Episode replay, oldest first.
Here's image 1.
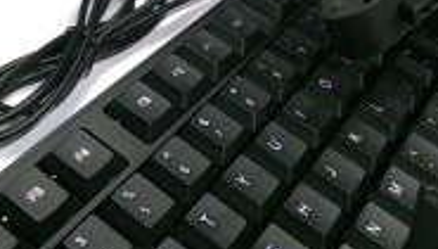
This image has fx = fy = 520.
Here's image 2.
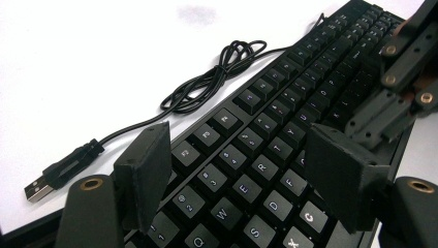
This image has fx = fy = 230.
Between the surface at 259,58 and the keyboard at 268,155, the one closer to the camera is the keyboard at 268,155.
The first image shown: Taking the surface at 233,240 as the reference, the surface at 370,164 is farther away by 3.4 cm.
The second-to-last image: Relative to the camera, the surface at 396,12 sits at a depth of 17.8 cm.
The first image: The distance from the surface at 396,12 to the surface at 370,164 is 4.8 cm.
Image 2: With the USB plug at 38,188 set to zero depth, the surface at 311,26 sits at 16.4 cm.
